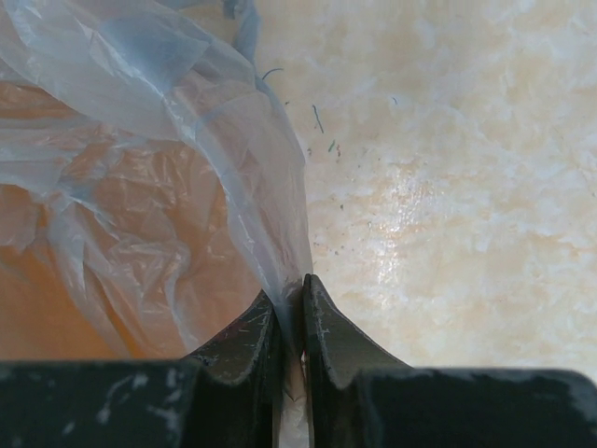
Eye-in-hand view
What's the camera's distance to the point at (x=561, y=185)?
roughly 350 mm
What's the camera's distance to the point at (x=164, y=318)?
roughly 271 mm
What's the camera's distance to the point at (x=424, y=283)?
roughly 375 mm
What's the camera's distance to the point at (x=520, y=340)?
roughly 384 mm
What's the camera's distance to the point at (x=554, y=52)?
roughly 326 mm
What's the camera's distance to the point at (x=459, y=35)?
roughly 326 mm
